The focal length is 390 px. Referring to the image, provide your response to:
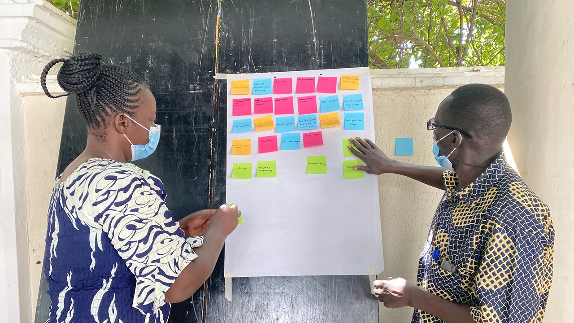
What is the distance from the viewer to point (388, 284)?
63.4 inches

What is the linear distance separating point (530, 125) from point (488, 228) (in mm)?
778

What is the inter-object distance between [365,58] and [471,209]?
38.7 inches

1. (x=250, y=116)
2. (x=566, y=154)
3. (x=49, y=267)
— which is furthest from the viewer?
(x=250, y=116)

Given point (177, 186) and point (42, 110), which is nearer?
point (177, 186)

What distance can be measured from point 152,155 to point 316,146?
0.86m

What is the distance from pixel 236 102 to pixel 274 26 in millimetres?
467

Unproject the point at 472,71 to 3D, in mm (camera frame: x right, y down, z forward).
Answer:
(1075, -520, 2273)

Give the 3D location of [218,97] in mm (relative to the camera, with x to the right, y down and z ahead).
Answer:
(-362, -341, 2084)

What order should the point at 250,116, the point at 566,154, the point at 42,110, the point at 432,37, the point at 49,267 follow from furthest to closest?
the point at 432,37
the point at 42,110
the point at 250,116
the point at 566,154
the point at 49,267

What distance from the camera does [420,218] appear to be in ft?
7.45

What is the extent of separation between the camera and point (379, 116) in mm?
2299

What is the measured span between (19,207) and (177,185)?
1.14m

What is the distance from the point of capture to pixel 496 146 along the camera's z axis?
1.35 meters

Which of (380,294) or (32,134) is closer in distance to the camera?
(380,294)

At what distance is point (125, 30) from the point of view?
224 cm

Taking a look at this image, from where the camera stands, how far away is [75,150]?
2.15 meters

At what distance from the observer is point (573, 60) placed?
1579 millimetres

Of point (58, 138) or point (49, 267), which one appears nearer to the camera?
point (49, 267)

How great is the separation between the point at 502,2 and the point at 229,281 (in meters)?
4.00

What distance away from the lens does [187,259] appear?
1249mm

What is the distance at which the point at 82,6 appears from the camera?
2314 millimetres

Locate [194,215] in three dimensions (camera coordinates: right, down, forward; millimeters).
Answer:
(-417, 245, 1781)
